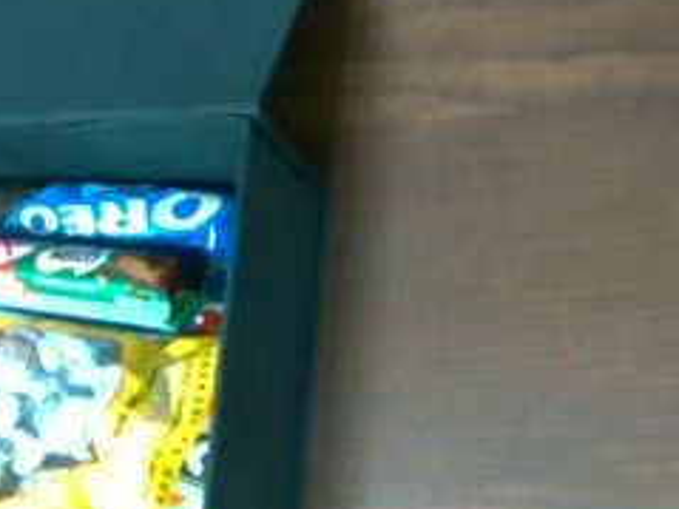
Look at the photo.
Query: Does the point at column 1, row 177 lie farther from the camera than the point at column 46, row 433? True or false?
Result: True.
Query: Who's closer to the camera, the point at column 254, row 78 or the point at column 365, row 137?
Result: The point at column 254, row 78.
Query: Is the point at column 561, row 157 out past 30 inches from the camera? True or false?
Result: False.
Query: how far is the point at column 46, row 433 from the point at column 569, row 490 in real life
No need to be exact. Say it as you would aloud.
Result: Eight inches.
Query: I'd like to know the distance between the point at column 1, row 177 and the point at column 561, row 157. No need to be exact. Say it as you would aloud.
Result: Nine inches.
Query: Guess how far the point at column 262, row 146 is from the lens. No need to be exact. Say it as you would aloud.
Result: Thirteen inches.
